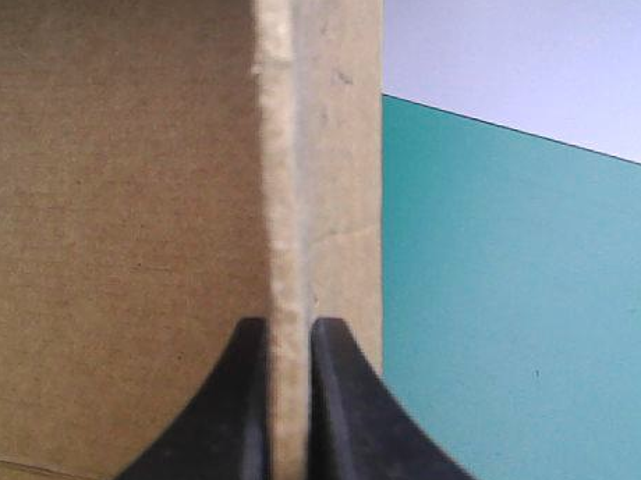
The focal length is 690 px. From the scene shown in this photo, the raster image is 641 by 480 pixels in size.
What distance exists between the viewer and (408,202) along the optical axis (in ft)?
2.006

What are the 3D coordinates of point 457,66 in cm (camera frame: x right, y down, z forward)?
(32.2, -40.9, 161.1)

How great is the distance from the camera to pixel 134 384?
213 mm

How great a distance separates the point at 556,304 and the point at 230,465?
0.505 metres

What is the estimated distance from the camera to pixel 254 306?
0.199 meters

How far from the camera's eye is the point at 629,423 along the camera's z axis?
1.610ft

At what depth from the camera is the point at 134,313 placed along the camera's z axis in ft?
0.691

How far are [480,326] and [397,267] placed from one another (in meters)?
0.080

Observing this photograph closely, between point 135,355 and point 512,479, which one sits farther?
point 512,479

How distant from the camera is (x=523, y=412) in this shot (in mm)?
503

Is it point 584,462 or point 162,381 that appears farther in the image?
point 584,462

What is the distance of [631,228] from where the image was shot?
1.871 ft

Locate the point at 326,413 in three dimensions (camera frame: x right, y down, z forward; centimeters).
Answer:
(0.1, 2.2, 9.0)

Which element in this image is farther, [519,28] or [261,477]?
[519,28]

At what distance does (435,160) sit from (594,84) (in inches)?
41.31

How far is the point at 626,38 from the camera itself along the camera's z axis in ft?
5.195

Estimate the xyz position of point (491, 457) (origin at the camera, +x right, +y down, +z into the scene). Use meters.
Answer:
(0.115, 0.146, 0.490)

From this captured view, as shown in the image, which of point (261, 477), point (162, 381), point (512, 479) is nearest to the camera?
point (261, 477)

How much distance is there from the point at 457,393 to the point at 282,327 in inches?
17.35

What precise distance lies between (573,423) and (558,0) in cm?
144.6

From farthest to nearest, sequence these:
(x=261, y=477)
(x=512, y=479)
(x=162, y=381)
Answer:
1. (x=512, y=479)
2. (x=162, y=381)
3. (x=261, y=477)

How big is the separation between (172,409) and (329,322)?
111 mm

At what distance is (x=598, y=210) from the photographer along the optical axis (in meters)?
0.583
